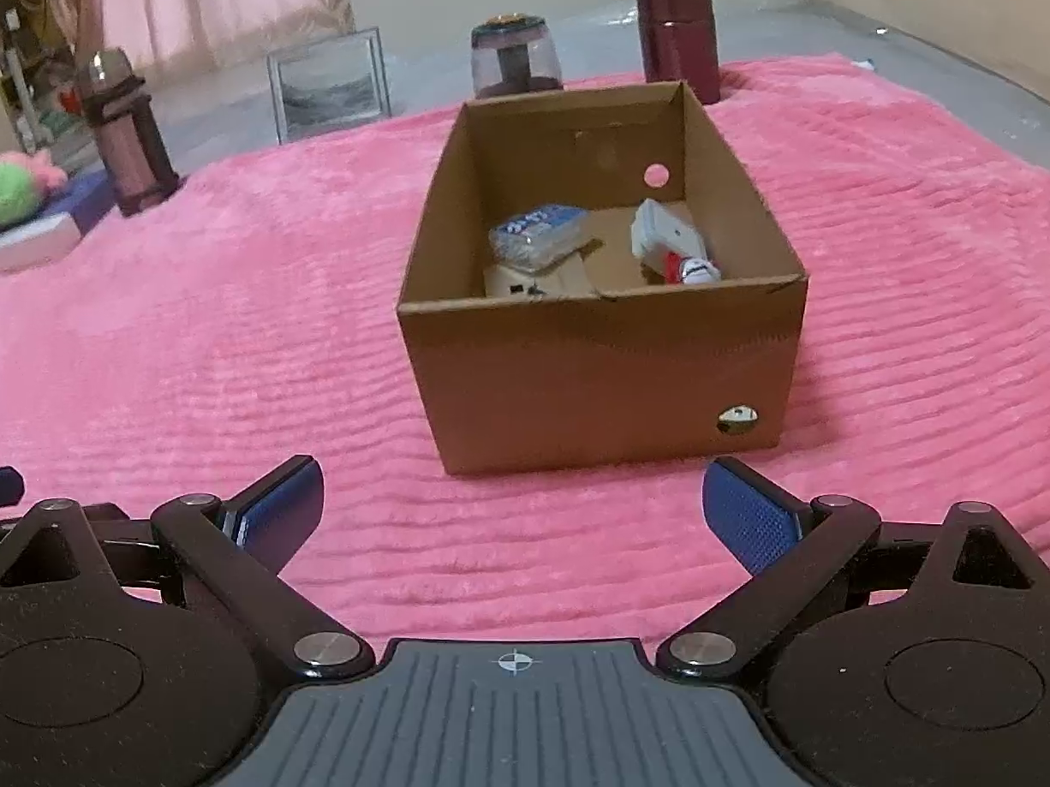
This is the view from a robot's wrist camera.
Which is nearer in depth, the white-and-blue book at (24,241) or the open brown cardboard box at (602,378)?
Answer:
The open brown cardboard box, by the look of it.
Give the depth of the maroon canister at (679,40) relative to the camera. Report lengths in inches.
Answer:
Maybe 32 inches.
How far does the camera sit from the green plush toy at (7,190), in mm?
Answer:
870 millimeters.
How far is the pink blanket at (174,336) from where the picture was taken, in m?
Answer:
I'd estimate 0.60 meters.
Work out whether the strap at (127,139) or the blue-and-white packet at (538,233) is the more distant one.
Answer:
The farther one is the strap.
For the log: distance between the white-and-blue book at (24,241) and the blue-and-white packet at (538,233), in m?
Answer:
The distance is about 0.91 meters.
